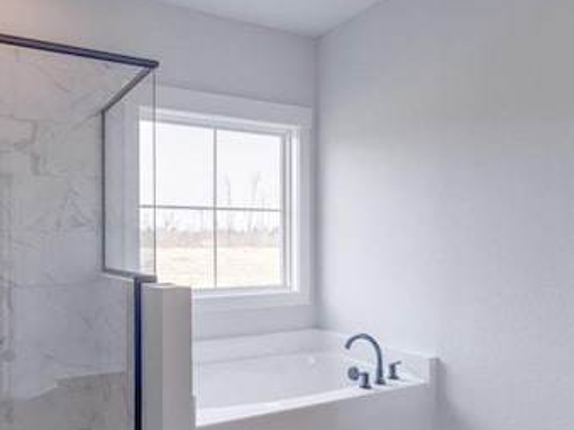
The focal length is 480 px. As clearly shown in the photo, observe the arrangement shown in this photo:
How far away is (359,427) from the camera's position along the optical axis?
2332 millimetres

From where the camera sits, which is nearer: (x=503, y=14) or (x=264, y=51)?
(x=503, y=14)

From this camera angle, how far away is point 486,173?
2506 millimetres

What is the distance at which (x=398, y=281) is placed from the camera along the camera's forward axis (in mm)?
2882

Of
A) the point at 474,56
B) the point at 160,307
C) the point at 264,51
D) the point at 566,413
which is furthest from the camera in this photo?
the point at 264,51

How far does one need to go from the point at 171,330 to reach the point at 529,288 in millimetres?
1575

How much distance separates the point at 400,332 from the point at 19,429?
2.17 m

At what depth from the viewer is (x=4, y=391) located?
2.25m

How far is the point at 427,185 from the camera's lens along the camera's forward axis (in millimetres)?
2771

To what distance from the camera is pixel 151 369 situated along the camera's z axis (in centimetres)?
183

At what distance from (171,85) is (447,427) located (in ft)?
7.94

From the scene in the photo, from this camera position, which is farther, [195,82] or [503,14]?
[195,82]

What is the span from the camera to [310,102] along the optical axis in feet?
11.5

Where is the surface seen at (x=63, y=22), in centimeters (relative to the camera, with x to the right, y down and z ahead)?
(-122, -104, 254)

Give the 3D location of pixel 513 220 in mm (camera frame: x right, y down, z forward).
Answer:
(986, 42, 2385)

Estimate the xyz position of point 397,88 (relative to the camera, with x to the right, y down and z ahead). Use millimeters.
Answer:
(593, -706, 2997)

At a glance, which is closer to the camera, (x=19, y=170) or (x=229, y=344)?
(x=19, y=170)

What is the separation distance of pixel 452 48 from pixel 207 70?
1352 millimetres

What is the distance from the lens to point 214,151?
125 inches

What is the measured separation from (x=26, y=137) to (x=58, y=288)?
833mm

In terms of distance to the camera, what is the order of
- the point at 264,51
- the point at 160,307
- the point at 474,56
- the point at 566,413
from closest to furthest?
the point at 160,307 → the point at 566,413 → the point at 474,56 → the point at 264,51

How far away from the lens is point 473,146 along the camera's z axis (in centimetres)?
258

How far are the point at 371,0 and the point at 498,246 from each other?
163 centimetres
